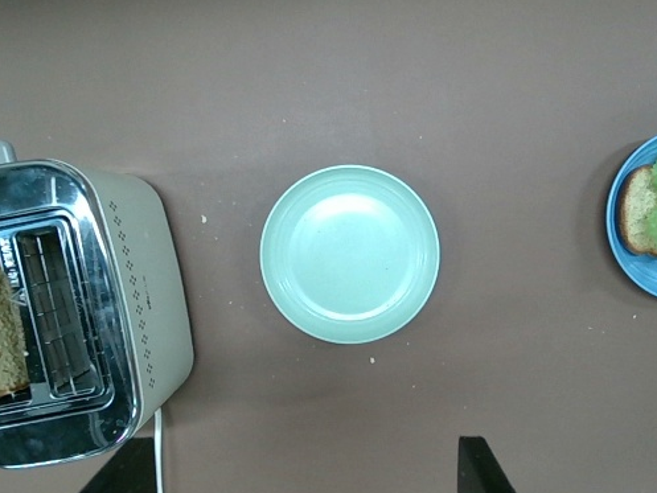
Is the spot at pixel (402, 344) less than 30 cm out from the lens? No.
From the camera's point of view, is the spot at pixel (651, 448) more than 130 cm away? No.
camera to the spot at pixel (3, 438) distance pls 42 cm.
